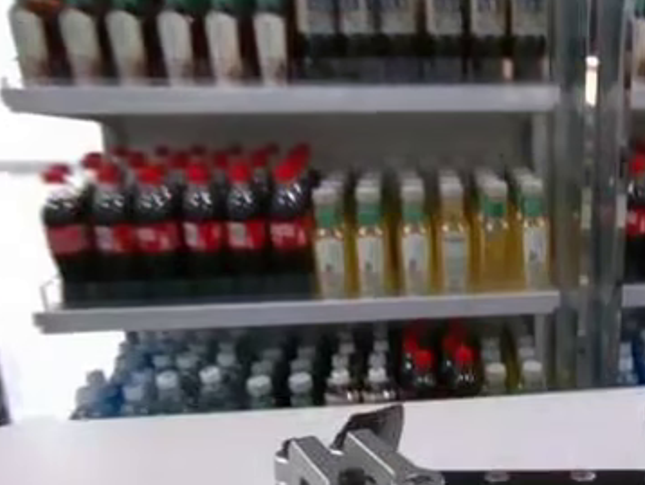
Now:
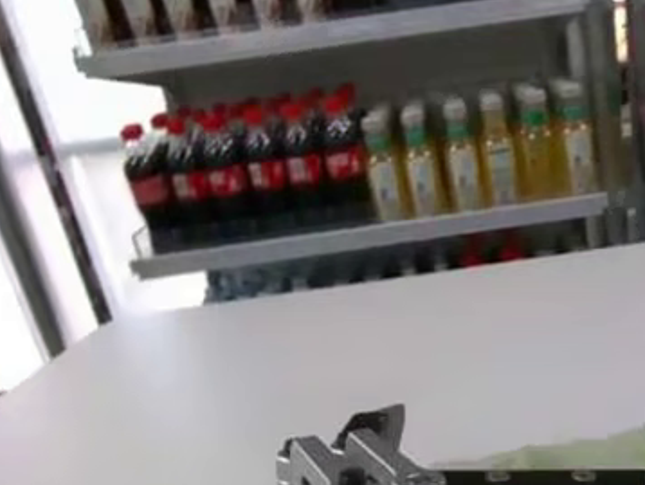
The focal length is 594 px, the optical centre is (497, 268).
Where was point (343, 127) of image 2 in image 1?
[292, 195]
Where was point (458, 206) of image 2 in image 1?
[405, 289]
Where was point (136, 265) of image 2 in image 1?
[40, 318]
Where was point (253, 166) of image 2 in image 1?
[188, 226]
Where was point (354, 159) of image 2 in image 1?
[300, 231]
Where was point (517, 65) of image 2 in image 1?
[481, 154]
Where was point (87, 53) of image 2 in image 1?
[18, 85]
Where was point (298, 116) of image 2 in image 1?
[245, 178]
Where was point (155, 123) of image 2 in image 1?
[86, 165]
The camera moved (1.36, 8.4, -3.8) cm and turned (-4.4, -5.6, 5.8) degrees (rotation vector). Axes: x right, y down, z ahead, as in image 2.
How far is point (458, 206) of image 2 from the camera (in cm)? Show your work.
Match in image 1: (405, 289)
Lens distortion: small
Without the rotation = (405, 289) rotated by (4.4, 5.6, -5.8) degrees = (464, 250)
Disparity in y = 250 - 206 = 44 px
Pixels from centre = 250 - 268 = -18 px
Depth = (focal length * move down - pixels from centre * move ahead) / disparity = (594 * 8.4 - (-18) * (-3.8)) / 44 = (4989.6 - 68.4) / 44 = 4921.2 / 44 = 111.8 cm
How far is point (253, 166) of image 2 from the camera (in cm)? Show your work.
Match in image 1: (188, 226)
Lens distortion: small
Without the rotation = (188, 226) rotated by (4.4, 5.6, -5.8) degrees = (252, 210)
Disparity in y = 210 - 166 = 44 px
Pixels from centre = 210 - 268 = -58 px
Depth = (focal length * move down - pixels from centre * move ahead) / disparity = (594 * 8.4 - (-58) * (-3.8)) / 44 = (4989.6 - 220.4) / 44 = 4769.2 / 44 = 108.4 cm
